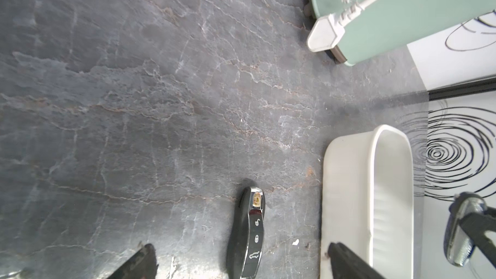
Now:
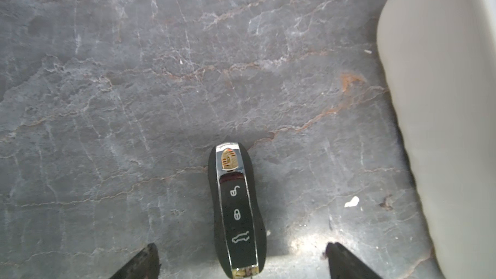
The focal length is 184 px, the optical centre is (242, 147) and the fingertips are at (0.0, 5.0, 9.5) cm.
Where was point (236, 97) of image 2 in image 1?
[263, 158]
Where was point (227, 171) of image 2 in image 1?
[255, 207]
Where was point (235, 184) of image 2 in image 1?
[257, 217]
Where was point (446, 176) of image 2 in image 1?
[337, 237]
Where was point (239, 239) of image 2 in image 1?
[253, 256]
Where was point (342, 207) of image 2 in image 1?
[291, 244]
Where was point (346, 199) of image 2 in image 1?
[294, 240]
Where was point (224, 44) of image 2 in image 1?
[266, 122]
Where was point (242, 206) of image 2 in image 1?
[260, 233]
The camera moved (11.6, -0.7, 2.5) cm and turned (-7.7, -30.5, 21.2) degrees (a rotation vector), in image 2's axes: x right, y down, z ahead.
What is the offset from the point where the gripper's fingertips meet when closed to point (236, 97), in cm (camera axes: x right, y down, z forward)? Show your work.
Match in image 1: (263, 158)
Lens distortion: small
Without the rotation = (263, 158) rotated by (7.7, 30.5, -21.2) degrees = (377, 101)
Parallax in x = 377 - 236 = 141 px
Pixels from centre = 377 - 242 = 135 px
Depth = (focal length * move right - pixels from centre * move ahead) / parallax = (184 * 11.6 - 135 * 2.5) / 141 = (2134.4 - 337.5) / 141 = 1796.9 / 141 = 12.7 cm
Right of the camera ~ -0.4 cm
Down from the camera ~ -3.2 cm
Offset = (right, down, depth) - fingertips = (-0.4, -3.2, 12.7) - (0.0, 5.0, 9.5) = (-0.4, -8.2, 3.2) cm
Would the fingertips close on that exact spot? no
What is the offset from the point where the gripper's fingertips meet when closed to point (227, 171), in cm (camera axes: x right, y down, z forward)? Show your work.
Match in image 1: (255, 207)
Lens distortion: small
Without the rotation = (255, 207) rotated by (7.7, 30.5, -21.2) degrees = (386, 160)
Parallax in x = 386 - 227 = 159 px
Pixels from centre = 386 - 242 = 144 px
Depth = (focal length * move right - pixels from centre * move ahead) / parallax = (184 * 11.6 - 144 * 2.5) / 159 = (2134.4 - 360) / 159 = 1774.4 / 159 = 11.2 cm
Right of the camera = (x - centre x) * depth / focal length = (227 - 242) * 11.2 / 184 = -0.9 cm
Down from the camera = (y - centre y) * depth / focal length = (171 - 147) * 11.2 / 184 = 1.5 cm
Offset = (right, down, depth) - fingertips = (-0.9, 1.5, 11.2) - (0.0, 5.0, 9.5) = (-0.9, -3.5, 1.7) cm
Would the fingertips close on that exact spot? no
